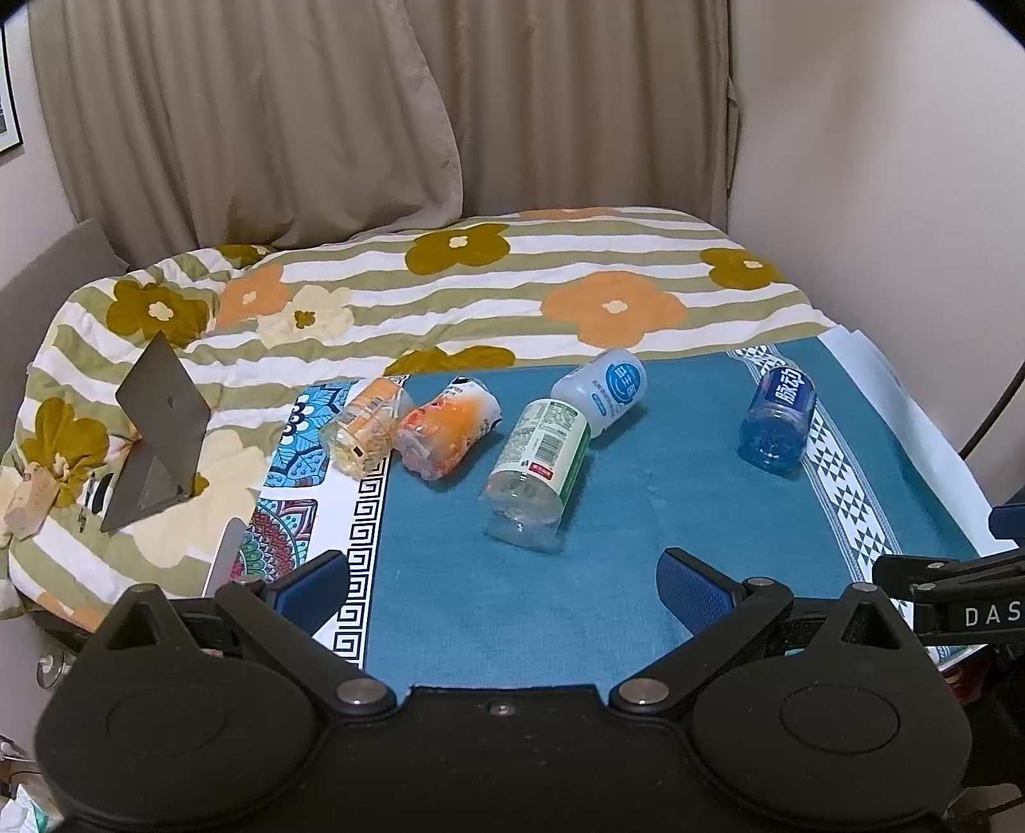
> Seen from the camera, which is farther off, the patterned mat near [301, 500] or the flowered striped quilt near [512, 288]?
flowered striped quilt
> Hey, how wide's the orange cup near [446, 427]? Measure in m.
0.05
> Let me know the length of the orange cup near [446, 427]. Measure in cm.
10
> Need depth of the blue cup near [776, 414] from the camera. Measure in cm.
36
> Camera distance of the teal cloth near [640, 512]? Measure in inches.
15
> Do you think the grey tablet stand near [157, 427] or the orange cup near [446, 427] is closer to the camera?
orange cup
